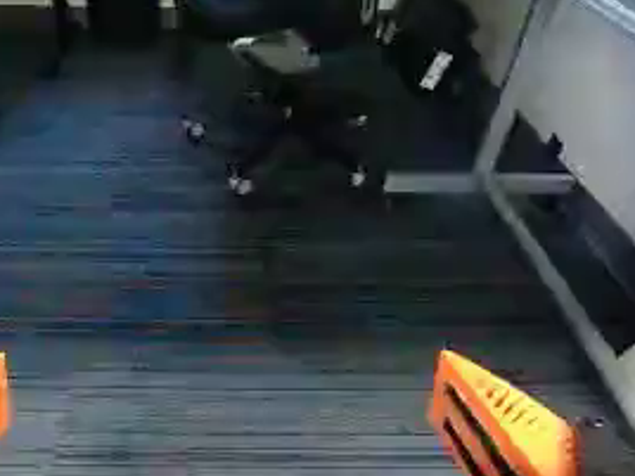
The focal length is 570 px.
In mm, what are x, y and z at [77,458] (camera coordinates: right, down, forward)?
(-453, 417, 998)

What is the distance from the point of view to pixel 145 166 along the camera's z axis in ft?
5.754

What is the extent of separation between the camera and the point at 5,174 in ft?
5.351

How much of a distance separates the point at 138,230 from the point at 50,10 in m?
1.633

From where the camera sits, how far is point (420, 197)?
180.3cm

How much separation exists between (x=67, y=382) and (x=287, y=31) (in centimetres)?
106.6

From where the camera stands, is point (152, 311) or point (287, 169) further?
point (287, 169)

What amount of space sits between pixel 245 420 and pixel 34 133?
1.314 metres

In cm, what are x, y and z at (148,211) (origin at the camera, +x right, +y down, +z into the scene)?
(-49.5, -7.7, 158.2)

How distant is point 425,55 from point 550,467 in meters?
2.335

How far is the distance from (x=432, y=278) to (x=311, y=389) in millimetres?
489

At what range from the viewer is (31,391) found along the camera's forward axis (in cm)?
108.3

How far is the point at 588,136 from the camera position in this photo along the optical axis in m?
1.766

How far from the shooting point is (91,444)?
1.025m

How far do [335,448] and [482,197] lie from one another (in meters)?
1.007

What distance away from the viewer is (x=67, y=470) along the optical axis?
0.978 meters

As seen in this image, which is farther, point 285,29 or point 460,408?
point 285,29

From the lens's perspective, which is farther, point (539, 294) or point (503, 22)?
point (503, 22)

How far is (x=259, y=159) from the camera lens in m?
1.785

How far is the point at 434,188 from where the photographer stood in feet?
5.668

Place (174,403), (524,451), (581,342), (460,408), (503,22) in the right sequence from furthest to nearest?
(503,22) > (581,342) > (174,403) > (460,408) > (524,451)

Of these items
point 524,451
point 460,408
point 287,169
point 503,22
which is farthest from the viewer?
point 503,22

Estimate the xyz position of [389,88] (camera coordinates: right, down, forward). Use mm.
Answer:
(268, -598, 2354)
